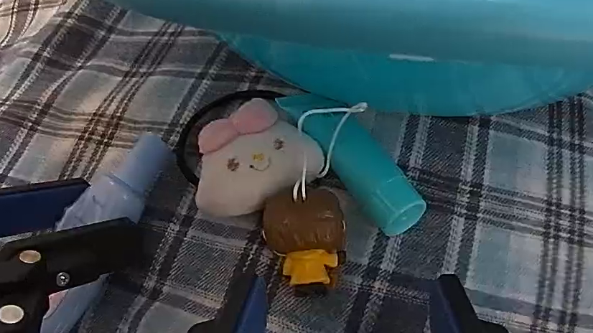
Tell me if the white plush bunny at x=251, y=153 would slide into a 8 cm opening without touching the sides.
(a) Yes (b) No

(a) Yes

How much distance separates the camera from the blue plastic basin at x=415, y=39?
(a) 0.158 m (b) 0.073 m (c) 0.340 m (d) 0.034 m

(b) 0.073 m

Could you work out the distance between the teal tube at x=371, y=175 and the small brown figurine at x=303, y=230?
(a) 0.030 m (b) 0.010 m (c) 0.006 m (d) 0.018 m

(a) 0.030 m

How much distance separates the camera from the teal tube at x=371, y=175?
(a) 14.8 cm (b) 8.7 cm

(a) 14.8 cm

